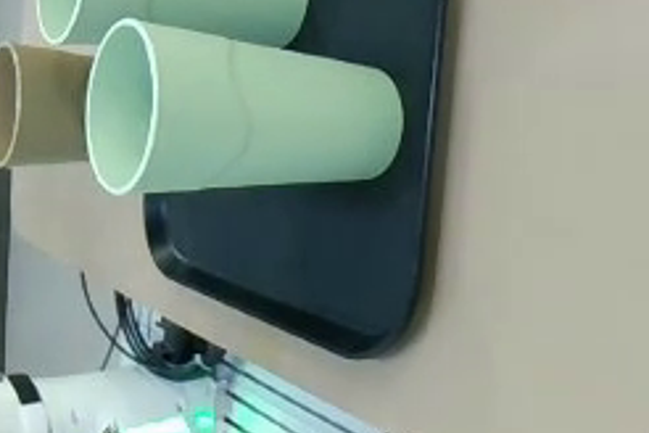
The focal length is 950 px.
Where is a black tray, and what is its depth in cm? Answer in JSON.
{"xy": [320, 260], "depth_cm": 59.9}
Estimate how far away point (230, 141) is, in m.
0.465
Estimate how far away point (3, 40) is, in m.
4.032
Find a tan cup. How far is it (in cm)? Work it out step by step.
Position in the image: (38, 83)
Edges: (32, 161), (38, 48)
Size in the image = √((38 - 32)² + (161 - 48)²) = 113 px
Real size ≈ 7.6 cm
Distance = focal length × real size / size in the image = 950 × 7.6 / 113 = 63.9 cm
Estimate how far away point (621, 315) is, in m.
0.419
